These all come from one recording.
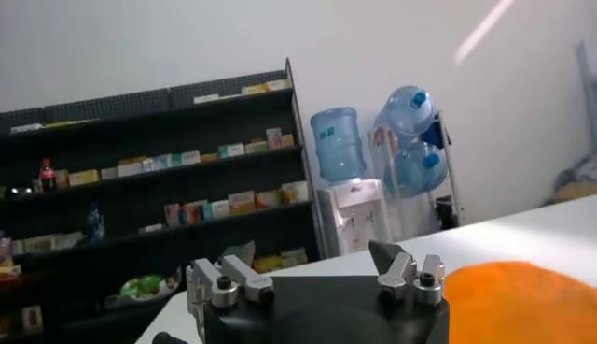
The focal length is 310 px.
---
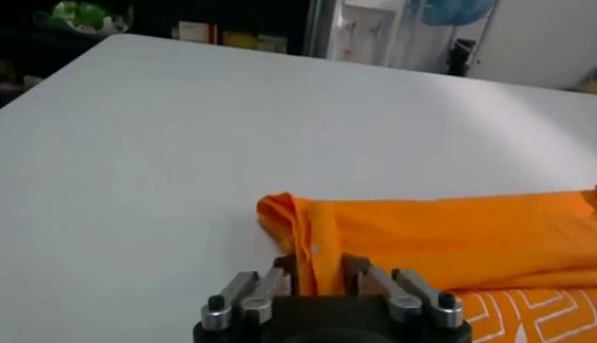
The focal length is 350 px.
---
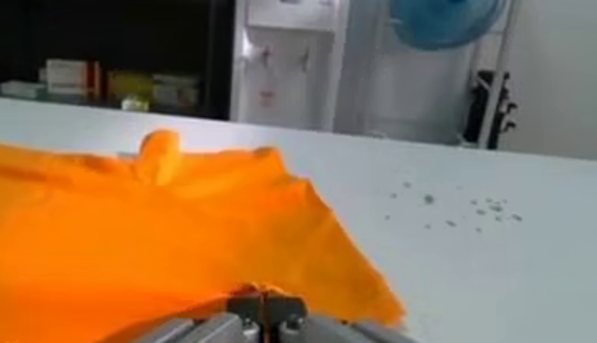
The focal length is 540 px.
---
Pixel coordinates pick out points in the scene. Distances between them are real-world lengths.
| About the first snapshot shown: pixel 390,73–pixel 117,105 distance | 1.70 m |
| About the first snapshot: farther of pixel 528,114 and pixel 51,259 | pixel 528,114 |
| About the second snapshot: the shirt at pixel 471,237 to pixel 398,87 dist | 0.35 m |
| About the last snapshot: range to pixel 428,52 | 1.86 m |
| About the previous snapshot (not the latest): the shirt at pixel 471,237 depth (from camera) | 0.27 m |
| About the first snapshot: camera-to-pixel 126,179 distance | 1.60 m |
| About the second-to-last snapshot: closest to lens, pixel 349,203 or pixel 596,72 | pixel 349,203 |
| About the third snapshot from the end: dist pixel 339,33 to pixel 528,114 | 1.48 m |
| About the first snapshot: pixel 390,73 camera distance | 2.02 m |
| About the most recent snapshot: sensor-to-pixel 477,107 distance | 1.83 m |
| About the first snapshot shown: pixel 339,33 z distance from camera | 1.97 m |
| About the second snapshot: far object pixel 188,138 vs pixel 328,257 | pixel 188,138 |
